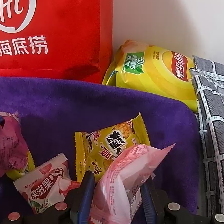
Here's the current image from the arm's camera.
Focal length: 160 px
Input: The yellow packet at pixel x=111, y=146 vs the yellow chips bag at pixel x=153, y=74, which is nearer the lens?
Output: the yellow packet
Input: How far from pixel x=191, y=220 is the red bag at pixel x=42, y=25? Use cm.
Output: approx. 21 centimetres
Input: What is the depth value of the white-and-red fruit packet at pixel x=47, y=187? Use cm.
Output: approx. 12 centimetres
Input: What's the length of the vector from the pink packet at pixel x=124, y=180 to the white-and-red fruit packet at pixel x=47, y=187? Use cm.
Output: approx. 8 centimetres
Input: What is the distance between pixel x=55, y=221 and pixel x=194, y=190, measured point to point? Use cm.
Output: approx. 12 centimetres
